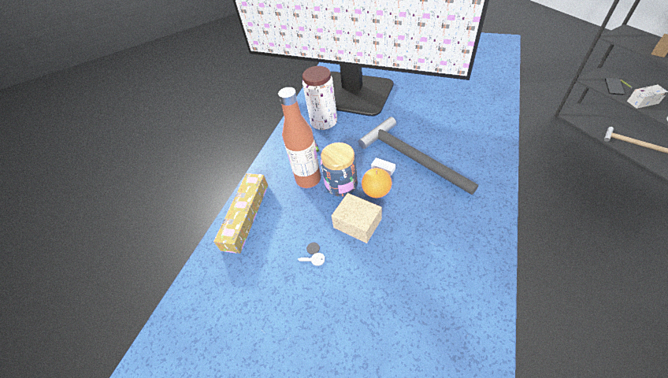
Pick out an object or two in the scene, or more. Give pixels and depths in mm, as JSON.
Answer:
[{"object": "monitor", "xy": [367, 40], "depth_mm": 797}, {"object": "box", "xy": [241, 213], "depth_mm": 662}, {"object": "jar", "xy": [339, 168], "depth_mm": 641}, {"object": "bottle", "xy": [298, 141], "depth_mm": 629}]

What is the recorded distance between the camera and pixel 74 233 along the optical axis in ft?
6.264

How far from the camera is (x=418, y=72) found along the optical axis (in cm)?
81.2

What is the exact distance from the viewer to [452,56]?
0.749m

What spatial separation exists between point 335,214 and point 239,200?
0.209 m

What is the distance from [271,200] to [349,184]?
17.9 cm

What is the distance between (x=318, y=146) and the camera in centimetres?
81.8

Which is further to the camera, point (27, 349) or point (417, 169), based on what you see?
point (27, 349)

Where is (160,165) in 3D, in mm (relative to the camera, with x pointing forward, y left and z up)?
(2200, 1165, 156)

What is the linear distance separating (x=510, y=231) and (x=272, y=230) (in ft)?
1.514

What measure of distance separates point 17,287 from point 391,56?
2.190m

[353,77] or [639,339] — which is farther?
[639,339]

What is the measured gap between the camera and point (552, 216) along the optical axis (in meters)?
1.663

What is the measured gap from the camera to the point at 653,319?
1.324 meters

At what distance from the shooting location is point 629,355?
1.255 metres

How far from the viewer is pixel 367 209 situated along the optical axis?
0.631 m

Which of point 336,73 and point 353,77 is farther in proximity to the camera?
point 336,73

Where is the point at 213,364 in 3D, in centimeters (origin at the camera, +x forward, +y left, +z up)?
(52.5, 19.2, -28.1)
